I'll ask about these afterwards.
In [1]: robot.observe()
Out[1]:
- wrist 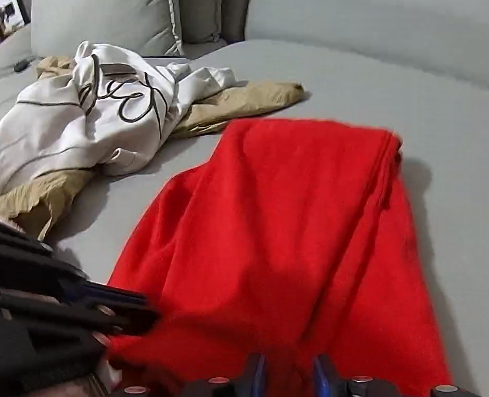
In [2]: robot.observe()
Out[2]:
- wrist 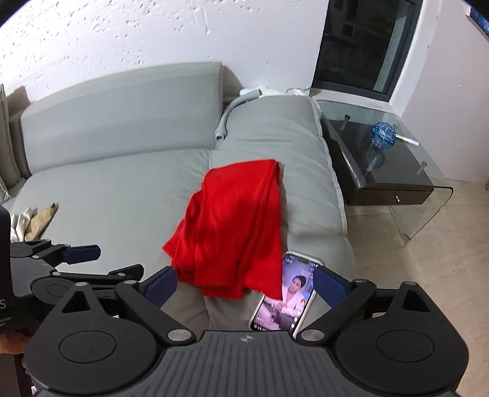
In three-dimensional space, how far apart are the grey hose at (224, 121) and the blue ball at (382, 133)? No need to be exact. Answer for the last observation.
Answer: 499 millimeters
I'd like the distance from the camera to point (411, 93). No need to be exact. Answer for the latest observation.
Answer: 737 millimeters
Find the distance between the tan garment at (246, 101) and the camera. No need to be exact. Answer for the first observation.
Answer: 480 millimeters
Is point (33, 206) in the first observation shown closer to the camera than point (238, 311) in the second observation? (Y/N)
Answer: Y
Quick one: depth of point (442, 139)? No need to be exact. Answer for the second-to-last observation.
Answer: 384 millimeters
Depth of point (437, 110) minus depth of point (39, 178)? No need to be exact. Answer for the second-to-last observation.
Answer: 101 millimeters
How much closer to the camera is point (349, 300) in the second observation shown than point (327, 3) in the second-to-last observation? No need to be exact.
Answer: 601 millimeters
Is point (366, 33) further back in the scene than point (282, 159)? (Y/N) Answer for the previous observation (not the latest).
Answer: Y
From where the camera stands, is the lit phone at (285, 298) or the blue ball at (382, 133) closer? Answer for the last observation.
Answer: The lit phone
